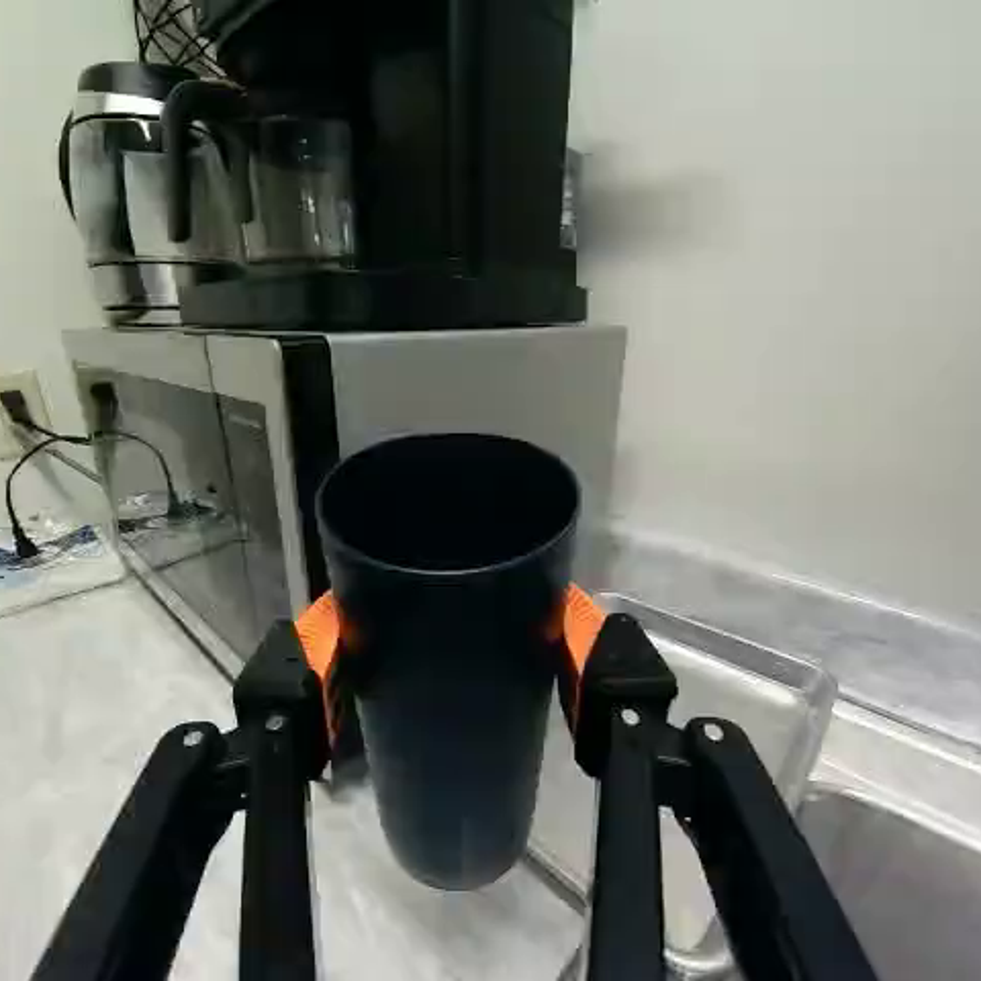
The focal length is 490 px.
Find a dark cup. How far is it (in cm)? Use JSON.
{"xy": [450, 746], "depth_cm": 14.1}
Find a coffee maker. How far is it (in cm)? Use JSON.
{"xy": [391, 166], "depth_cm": 36.5}
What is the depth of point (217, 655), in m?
0.459
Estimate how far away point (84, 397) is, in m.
0.552
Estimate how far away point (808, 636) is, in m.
0.470
